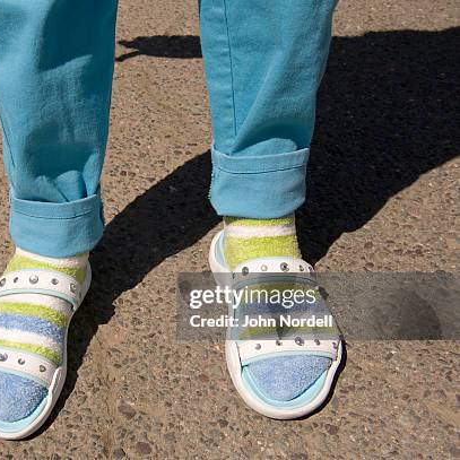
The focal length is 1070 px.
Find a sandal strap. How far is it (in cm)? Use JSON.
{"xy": [287, 347], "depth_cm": 99.5}
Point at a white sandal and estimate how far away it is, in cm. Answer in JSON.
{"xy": [274, 346], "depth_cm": 99.6}
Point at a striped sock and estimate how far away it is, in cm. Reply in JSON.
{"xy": [272, 245], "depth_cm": 105.9}
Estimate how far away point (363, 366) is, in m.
1.029
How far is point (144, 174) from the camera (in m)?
1.265
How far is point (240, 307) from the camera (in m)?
1.042
